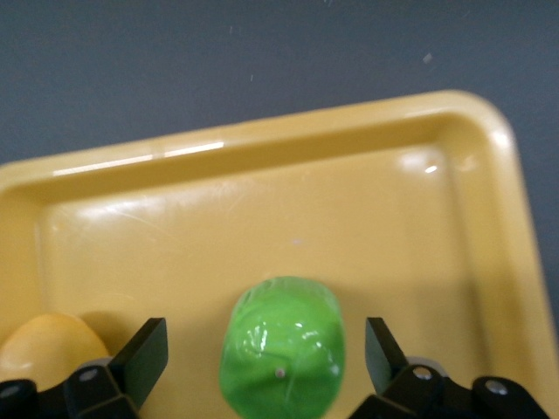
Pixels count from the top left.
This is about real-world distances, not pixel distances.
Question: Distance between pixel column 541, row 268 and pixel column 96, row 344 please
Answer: 11.2 in

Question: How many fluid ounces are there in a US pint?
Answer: 16 fluid ounces.

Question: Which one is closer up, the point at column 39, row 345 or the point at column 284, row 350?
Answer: The point at column 284, row 350

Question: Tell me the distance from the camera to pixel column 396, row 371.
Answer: 4.4 in

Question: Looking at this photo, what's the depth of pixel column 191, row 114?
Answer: 9.3 in

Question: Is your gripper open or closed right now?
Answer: It's open.

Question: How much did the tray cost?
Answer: I can't tell that from the photo.

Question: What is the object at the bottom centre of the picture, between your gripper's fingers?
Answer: It's a shiny, rounded green object that looks like a toy fruit or vegetable.

